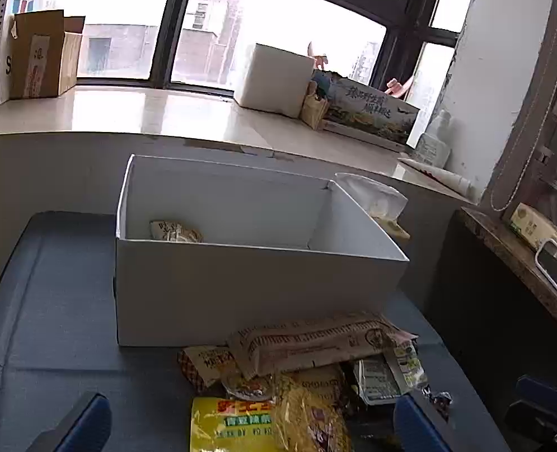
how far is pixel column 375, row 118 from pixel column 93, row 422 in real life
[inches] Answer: about 37.9 inches
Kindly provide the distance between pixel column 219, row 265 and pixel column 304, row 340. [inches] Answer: about 4.0 inches
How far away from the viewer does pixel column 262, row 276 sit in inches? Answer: about 11.6 inches
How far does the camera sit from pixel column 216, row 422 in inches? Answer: about 8.9 inches
